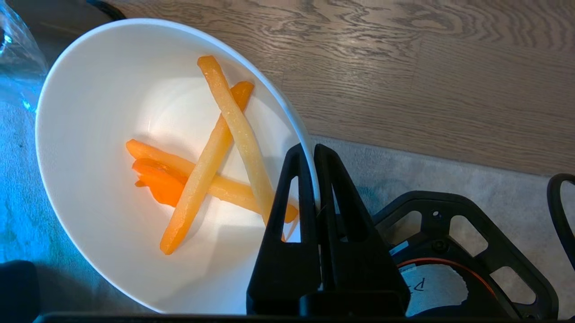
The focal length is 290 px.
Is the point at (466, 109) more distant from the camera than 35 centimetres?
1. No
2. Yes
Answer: 2
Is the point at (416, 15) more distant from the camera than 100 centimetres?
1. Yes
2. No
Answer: 2
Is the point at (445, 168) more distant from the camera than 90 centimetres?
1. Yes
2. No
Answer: 2
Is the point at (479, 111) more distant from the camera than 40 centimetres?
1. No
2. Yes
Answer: 2
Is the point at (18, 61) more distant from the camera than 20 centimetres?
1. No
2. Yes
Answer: 2
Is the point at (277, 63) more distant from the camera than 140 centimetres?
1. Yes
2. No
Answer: 2
